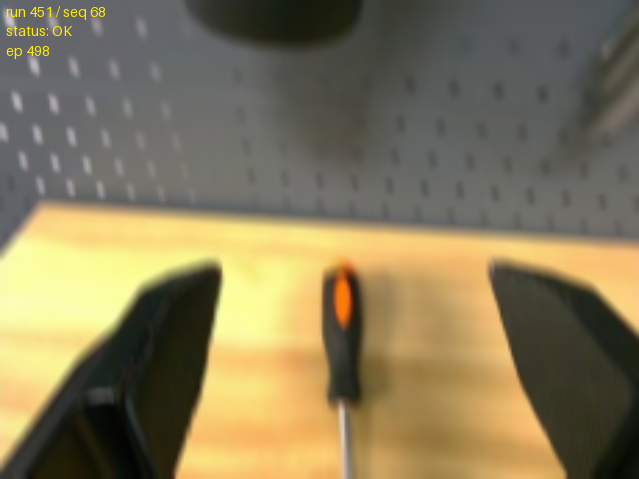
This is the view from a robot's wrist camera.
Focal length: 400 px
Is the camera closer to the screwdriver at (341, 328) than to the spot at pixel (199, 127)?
Yep
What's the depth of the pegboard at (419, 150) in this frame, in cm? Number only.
25
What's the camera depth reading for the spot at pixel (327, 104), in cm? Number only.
23
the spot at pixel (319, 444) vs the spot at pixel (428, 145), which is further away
spot at pixel (428, 145)
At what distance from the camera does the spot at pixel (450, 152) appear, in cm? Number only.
25
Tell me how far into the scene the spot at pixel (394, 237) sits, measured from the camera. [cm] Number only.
29
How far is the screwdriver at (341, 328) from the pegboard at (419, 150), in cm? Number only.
12
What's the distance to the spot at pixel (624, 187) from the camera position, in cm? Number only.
26
